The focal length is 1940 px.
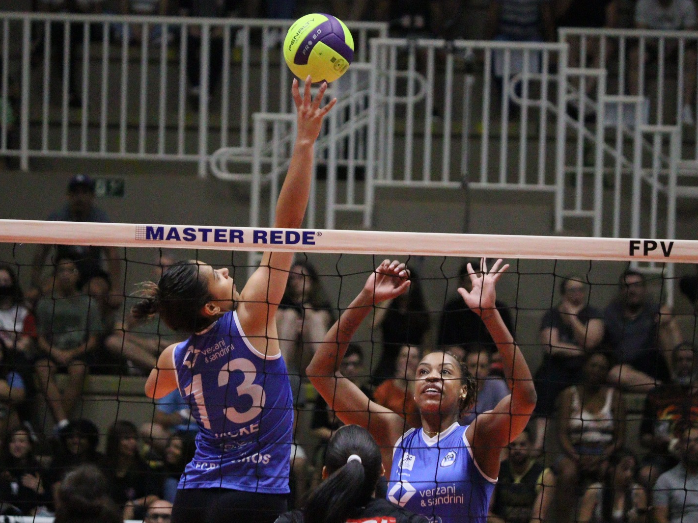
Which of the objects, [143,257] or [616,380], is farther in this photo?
[143,257]

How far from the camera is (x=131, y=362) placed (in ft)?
45.0

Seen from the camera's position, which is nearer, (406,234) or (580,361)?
(406,234)

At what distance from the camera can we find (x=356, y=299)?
23.6ft

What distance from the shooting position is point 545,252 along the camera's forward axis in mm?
7215

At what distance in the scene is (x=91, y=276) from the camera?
14.4 m

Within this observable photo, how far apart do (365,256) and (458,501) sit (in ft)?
24.6

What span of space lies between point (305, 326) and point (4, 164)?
5.04 meters

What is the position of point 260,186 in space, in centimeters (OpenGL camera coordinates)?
(-73, 62, -1587)

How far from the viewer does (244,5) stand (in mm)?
18609

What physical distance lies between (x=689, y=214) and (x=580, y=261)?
1.97m

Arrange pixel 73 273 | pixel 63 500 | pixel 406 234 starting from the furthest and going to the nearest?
pixel 73 273 > pixel 406 234 > pixel 63 500

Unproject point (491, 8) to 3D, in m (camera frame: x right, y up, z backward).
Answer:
(1.34, 2.37, -18.20)

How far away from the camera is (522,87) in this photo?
15688 millimetres

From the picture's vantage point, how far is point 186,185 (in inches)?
655

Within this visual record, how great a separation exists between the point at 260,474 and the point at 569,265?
8.04m

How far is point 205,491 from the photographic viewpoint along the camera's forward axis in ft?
22.6

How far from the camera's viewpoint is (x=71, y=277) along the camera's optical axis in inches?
547

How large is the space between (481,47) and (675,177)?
1.84m

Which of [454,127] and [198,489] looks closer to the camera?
[198,489]

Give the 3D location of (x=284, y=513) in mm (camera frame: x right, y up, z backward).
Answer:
(-199, -781, -6000)

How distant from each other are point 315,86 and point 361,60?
48.0 inches

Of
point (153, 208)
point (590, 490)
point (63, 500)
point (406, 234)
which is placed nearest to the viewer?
point (63, 500)
